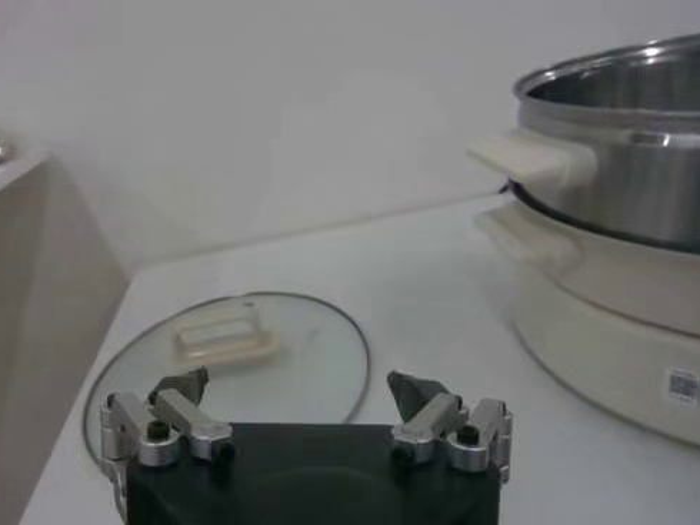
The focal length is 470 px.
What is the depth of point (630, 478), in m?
0.300
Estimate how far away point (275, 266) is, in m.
0.645
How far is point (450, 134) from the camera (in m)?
0.671
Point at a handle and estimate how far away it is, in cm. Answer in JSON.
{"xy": [539, 159], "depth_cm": 28.1}
